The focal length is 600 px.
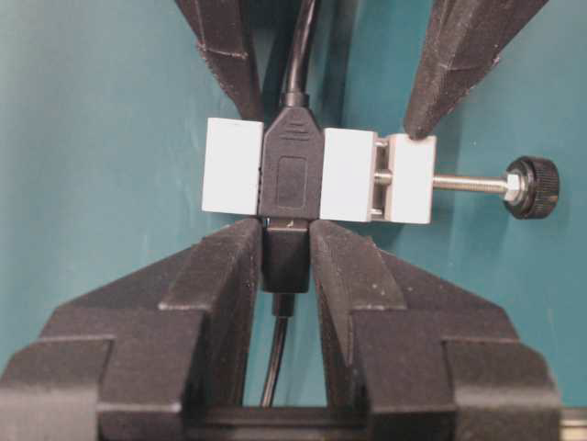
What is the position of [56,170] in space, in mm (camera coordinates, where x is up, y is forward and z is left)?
(17, 171, 67)

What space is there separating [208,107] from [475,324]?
0.12m

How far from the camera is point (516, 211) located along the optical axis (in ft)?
0.57

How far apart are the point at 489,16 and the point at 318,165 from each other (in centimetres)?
6.0

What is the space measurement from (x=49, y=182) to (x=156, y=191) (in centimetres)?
3.0

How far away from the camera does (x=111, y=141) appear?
17.2 cm

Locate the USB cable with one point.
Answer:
(285, 262)

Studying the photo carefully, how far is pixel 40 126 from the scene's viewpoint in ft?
0.56

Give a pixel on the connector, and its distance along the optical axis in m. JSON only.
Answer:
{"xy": [289, 175], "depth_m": 0.166}

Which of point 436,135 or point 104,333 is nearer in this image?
point 104,333

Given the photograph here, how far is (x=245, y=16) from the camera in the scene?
0.13m

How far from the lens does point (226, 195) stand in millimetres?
164

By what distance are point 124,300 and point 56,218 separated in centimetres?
9.6

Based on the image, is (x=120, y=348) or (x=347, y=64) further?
(x=347, y=64)

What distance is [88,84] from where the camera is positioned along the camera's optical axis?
17.1 centimetres

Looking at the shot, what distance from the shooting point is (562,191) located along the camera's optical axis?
0.19 m

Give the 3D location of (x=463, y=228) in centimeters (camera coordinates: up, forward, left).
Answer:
(0.0, 18.7, -5.4)

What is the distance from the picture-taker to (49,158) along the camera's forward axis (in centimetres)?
17.0
